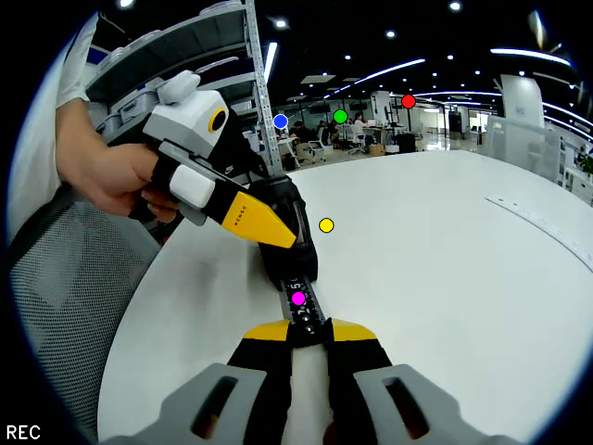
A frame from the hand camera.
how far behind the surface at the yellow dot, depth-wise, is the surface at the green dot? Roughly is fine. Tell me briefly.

16 feet more distance.

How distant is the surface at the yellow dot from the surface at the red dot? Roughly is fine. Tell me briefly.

Straight line: 21 feet.

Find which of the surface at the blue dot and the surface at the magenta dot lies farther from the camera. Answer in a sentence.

The surface at the blue dot, it's more distant.

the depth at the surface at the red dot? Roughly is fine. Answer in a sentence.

I'd say 15 feet.

